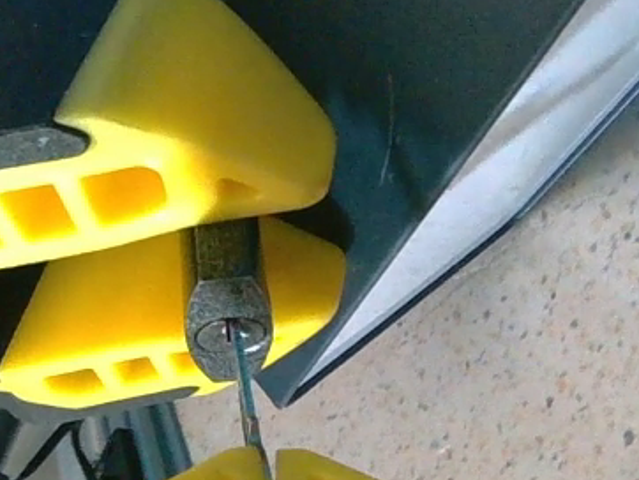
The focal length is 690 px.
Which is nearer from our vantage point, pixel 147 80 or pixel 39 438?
pixel 147 80

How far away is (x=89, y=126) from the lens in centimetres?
7.9

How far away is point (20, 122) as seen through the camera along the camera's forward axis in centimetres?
7.8

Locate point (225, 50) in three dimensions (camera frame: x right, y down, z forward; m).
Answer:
(-0.013, -0.027, 0.097)

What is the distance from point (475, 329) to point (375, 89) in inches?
6.80

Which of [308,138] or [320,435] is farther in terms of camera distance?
[320,435]

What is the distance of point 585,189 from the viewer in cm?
24.1

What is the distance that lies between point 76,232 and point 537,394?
18.3cm

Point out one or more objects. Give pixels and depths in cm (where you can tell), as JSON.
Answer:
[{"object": "padlock", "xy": [228, 304], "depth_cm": 10.0}, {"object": "key", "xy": [248, 410]}]

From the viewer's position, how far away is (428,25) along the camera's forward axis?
9.5cm

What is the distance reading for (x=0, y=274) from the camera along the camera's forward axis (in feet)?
0.398

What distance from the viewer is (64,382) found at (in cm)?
12.4

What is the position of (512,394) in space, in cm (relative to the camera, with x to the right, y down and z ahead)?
(6.5, 5.2, 24.0)

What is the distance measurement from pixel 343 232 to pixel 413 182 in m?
0.020

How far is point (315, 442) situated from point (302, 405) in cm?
2.2

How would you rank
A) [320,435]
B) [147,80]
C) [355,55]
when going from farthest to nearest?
1. [320,435]
2. [355,55]
3. [147,80]

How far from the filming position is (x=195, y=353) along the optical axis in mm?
105

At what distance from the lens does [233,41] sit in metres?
0.098
